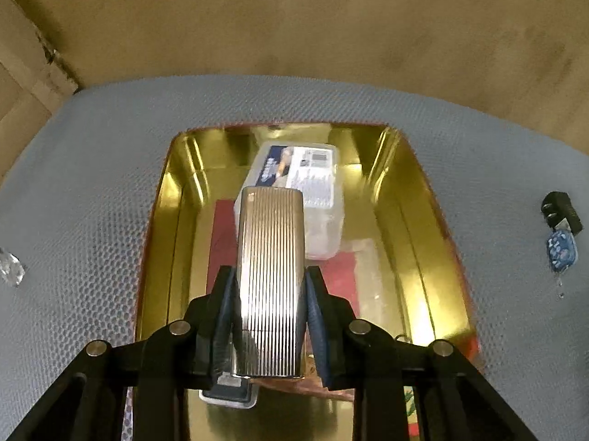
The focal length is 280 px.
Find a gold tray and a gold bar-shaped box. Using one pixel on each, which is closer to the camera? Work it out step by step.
Gold tray: pixel (291, 437), depth ≈ 13.4 cm
Gold bar-shaped box: pixel (270, 311), depth ≈ 10.4 cm
Depths: 10.4 < 13.4
Closer: gold bar-shaped box
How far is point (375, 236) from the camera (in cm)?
21.5
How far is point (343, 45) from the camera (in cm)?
30.6
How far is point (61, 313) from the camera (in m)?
0.169
